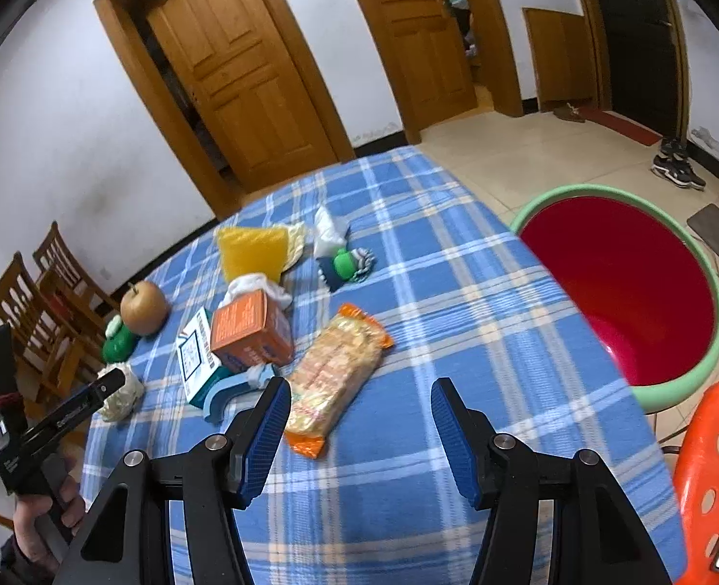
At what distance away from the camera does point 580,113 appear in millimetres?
1518

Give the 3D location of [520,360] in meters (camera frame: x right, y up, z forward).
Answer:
(0.097, -0.040, 0.159)

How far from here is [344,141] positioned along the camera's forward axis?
1.70 m

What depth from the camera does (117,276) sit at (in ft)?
5.96

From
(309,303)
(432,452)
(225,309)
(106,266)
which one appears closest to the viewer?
(432,452)

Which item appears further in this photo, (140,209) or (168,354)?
(140,209)

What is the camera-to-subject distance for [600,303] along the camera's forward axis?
0.34m

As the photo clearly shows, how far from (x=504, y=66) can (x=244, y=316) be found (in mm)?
2393

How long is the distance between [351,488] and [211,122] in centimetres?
233.3

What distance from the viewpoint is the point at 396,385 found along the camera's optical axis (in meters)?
0.18

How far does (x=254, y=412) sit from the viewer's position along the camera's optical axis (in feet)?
0.28

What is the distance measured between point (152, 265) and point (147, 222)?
36.1 cm

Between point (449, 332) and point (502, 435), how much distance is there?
0.12 metres

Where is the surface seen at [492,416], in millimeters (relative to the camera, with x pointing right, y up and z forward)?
(74, -68, 145)

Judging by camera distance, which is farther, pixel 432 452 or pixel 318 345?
pixel 318 345

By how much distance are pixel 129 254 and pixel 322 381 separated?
2.34 m

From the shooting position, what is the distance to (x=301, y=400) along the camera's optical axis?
0.17m

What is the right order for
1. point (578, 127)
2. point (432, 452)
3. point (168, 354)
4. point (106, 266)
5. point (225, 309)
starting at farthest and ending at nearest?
point (106, 266) → point (578, 127) → point (168, 354) → point (225, 309) → point (432, 452)

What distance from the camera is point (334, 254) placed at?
257 millimetres

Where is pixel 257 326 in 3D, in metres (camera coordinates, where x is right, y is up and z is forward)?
(-0.069, -0.022, 0.193)

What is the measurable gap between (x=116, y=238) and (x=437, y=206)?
7.564 ft

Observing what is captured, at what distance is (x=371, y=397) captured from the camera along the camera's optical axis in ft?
0.59

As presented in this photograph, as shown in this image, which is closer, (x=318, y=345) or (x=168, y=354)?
(x=318, y=345)
